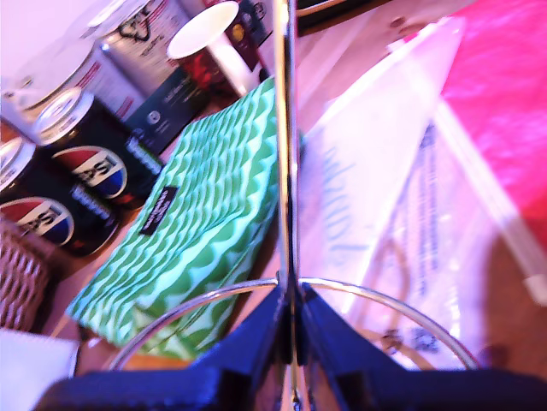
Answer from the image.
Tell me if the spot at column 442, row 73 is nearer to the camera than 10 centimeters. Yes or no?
No.
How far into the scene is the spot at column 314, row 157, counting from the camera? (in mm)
Roughly 310 millimeters.
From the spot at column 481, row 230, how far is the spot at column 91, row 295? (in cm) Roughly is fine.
Roughly 28 centimeters.
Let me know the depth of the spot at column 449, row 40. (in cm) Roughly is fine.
Roughly 30 centimeters.
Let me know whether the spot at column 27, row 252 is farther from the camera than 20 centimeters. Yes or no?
Yes.
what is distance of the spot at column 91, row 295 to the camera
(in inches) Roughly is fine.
Roughly 12 inches.
